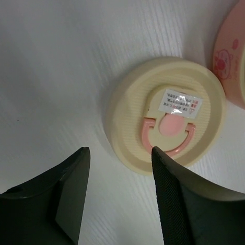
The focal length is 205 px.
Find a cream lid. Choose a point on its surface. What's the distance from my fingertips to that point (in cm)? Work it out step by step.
Where the fingertips would meet: at (119, 151), depth ~ 14.9 cm
Cream lid: at (167, 112), depth ~ 18.2 cm
Ahead = object depth - fingertip depth = 18.2 - 14.9 = 3.3 cm
Right of the fingertips ~ 4.3 cm
Down from the fingertips ~ -3.1 cm
Straight-line distance = sqrt(ahead**2 + right**2 + down**2) = sqrt(3.3**2 + 4.3**2 + (-3.1)**2) = 6.2 cm
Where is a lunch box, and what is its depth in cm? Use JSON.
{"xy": [241, 62], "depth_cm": 15.2}
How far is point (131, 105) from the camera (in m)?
0.173
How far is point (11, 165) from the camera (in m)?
0.186
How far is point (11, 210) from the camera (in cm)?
4.8
